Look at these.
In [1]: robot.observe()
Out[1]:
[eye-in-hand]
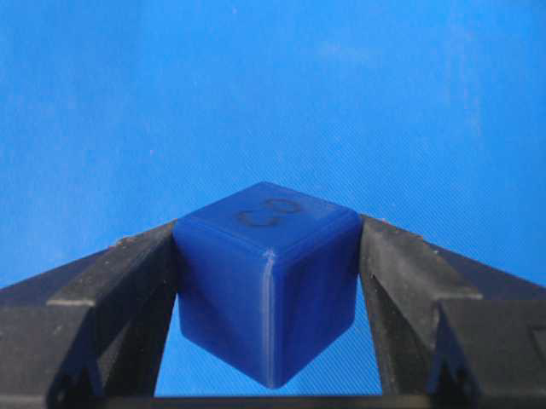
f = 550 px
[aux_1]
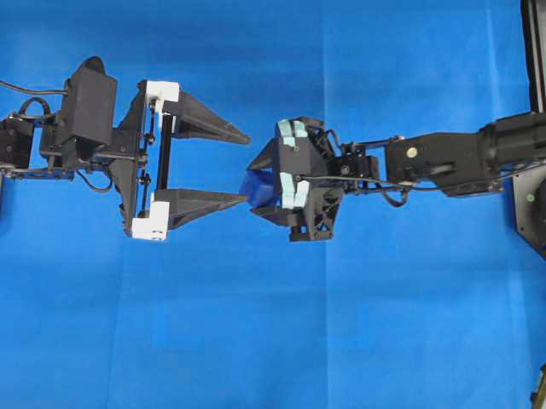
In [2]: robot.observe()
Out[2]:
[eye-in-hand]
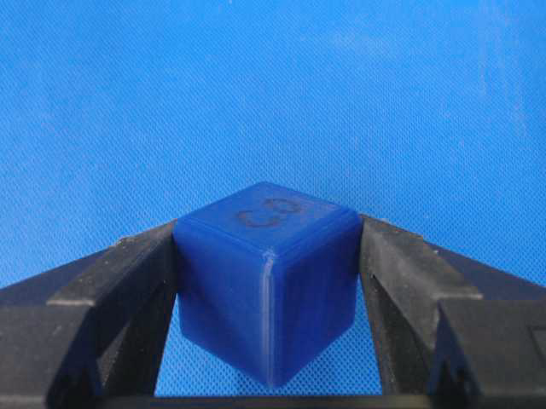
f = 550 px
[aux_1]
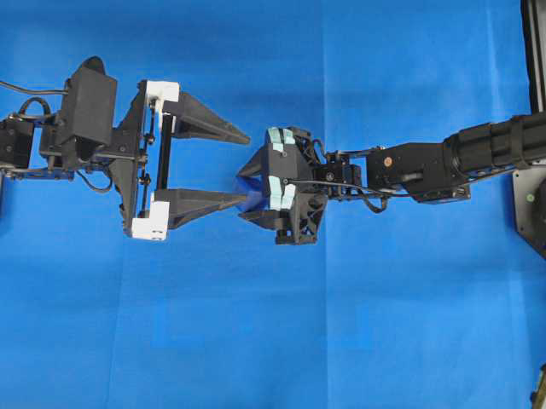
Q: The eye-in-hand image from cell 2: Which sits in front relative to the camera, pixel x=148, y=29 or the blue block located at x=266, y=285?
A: The blue block located at x=266, y=285.
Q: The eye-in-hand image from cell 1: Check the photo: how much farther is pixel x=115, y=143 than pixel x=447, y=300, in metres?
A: 0.154 m.
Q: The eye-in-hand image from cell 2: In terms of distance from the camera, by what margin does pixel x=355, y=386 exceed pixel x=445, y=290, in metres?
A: 0.093 m.
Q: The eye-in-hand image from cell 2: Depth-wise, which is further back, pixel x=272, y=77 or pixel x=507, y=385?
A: Pixel x=272, y=77.
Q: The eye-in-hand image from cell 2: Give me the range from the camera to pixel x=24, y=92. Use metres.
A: 0.215 m.
